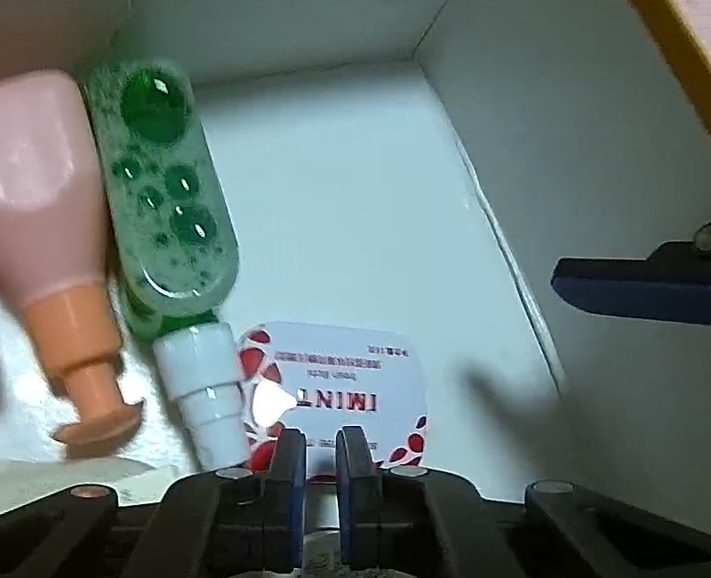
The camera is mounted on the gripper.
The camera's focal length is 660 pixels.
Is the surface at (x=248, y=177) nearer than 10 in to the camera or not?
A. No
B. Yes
B
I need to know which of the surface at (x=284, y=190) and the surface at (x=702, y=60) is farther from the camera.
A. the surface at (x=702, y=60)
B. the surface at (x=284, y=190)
B
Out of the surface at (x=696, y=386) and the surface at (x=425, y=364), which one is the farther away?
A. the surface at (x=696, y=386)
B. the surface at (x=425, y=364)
B
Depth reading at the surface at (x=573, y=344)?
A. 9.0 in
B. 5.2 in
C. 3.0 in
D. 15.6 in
A
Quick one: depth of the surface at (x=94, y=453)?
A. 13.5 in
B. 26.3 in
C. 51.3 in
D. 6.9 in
D
